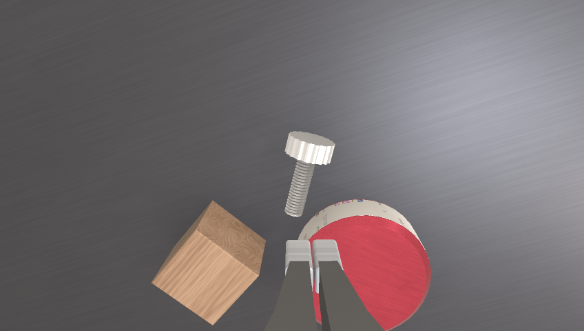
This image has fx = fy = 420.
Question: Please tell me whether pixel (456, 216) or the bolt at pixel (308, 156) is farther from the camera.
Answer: Pixel (456, 216).

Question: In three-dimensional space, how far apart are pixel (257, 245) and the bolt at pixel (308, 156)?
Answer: 2.9 in.

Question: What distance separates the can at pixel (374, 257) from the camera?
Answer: 9.8 in.

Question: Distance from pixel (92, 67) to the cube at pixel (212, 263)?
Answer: 5.6 in.

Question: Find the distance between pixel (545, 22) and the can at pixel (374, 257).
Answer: 6.7 in.

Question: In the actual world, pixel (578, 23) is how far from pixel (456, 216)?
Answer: 5.3 in.

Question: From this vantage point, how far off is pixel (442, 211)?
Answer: 10.9 in.

